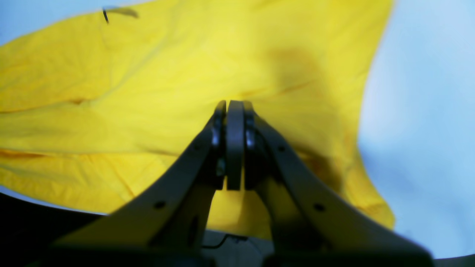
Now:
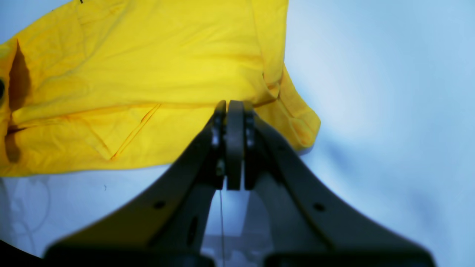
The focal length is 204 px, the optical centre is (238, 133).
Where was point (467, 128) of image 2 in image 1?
out of view
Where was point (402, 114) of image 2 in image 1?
[411, 29]
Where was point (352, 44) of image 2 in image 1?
out of view
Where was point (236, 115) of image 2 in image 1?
on the gripper
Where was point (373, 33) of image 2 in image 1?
out of view
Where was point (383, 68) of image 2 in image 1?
out of view
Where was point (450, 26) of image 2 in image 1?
out of view
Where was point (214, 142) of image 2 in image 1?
on the gripper
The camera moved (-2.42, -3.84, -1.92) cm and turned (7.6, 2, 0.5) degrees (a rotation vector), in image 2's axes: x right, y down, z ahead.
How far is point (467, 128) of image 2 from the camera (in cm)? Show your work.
Same point in image 1: out of view, so can't triangulate
Depth ≈ 16.1 cm
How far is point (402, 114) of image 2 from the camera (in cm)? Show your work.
Same point in image 1: (411, 29)
Lens distortion: small
With the camera's turn undone = (411, 29) rotated by (-7.6, -2, -0.5) degrees = (389, 62)
Parallax in y = 62 - 114 = -52 px
Pixels from centre = 62 - 133 = -71 px
Depth = (focal length · move down - pixels from centre · move ahead) / parallax = (204 · (-3.84) - (-71) · (-1.92)) / (-52) = (-783.36 - 136.32) / (-52) = -919.68 / (-52) = 17.7 cm
